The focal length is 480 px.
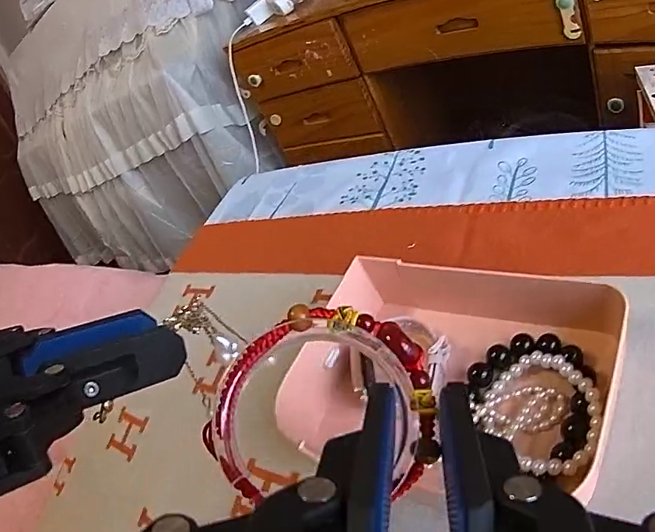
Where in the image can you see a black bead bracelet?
[578, 421]

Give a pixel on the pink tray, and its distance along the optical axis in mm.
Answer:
(617, 359), 184 mm

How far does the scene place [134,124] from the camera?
4.356ft

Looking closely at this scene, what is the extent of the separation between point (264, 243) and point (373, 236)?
5.01 inches

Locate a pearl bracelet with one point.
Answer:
(539,383)

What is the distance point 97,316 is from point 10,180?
2592mm

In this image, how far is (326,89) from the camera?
1.071 m

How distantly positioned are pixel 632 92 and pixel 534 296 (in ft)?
2.437

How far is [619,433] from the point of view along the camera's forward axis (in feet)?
0.656

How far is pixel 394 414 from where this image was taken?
10.5 cm

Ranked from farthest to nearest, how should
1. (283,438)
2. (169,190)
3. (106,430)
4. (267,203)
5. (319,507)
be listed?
(169,190)
(267,203)
(106,430)
(283,438)
(319,507)

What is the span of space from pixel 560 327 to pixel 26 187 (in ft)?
11.100

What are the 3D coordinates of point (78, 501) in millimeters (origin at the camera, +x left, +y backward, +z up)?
(236, -352, -206)

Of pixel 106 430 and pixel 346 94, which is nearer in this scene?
pixel 106 430

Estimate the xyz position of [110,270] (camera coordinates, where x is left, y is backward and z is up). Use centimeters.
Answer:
(47.4, -95.9, -0.8)

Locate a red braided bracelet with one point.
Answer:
(259, 421)

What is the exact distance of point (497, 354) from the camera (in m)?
0.255

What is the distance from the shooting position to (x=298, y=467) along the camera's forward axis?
0.925 ft

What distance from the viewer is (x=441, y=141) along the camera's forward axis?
1.227 metres

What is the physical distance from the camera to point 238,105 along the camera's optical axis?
1.268 m

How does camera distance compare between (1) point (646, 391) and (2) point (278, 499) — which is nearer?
(2) point (278, 499)
